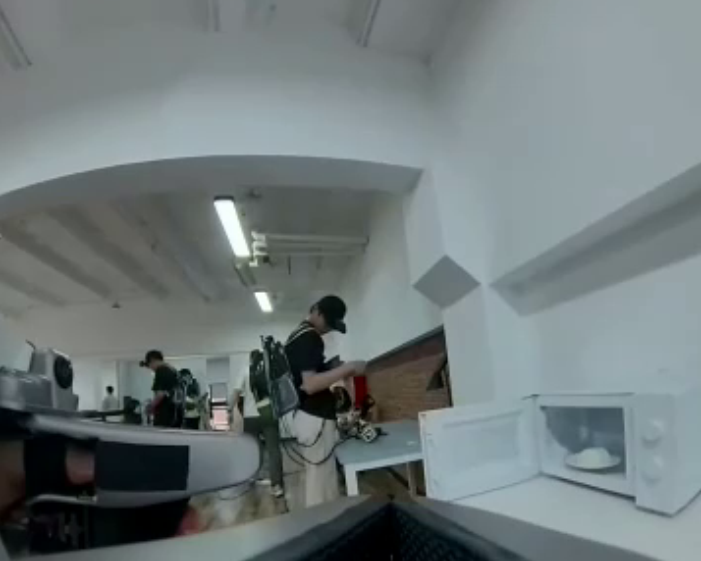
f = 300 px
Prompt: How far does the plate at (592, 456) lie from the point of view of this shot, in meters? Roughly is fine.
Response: 0.51 m.

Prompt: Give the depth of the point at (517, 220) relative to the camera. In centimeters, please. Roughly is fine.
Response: 102 cm.

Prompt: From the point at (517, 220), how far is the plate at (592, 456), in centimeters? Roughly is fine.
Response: 84 cm.

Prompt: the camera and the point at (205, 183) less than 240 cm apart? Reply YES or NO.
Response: YES.

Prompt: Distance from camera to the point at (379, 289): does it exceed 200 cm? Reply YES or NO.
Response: YES.

